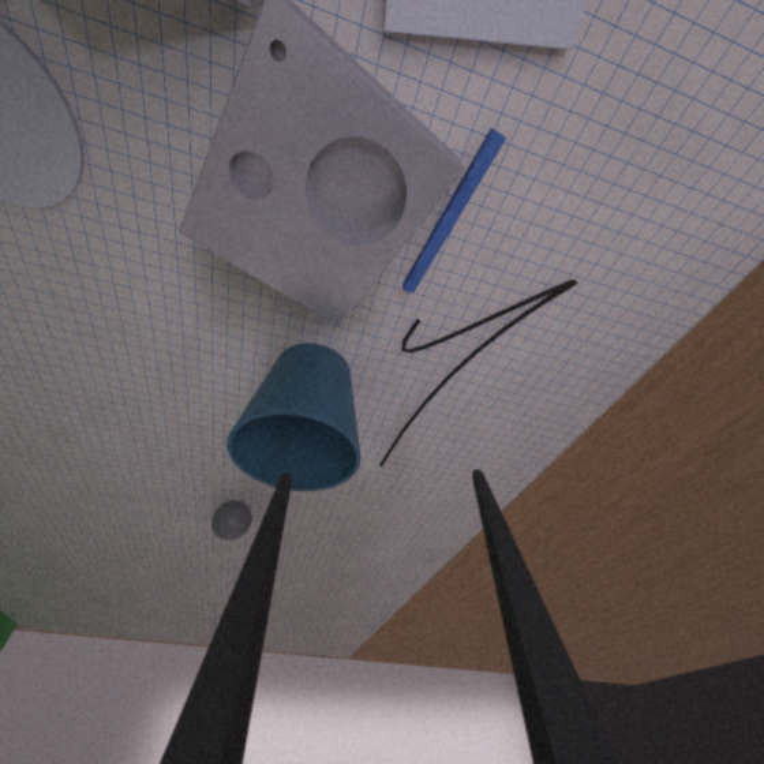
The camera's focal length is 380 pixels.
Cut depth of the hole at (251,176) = 1.2 centimeters
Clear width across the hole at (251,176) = 2.2 centimeters
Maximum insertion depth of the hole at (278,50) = 1.0 centimeters
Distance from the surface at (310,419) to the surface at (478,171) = 22.0 centimeters
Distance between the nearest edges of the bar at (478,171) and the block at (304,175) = 0.9 centimeters
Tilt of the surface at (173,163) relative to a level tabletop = 0°
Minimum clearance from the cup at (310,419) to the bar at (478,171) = 7.7 centimeters
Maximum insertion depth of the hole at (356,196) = 2.1 centimeters
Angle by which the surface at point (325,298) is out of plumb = 90°
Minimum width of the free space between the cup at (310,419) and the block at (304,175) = 3.7 centimeters
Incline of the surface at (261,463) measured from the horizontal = 81°
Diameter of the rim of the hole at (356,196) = 5.3 centimeters
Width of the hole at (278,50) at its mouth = 0.7 centimeters
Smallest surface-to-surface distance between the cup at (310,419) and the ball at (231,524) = 18.8 centimeters
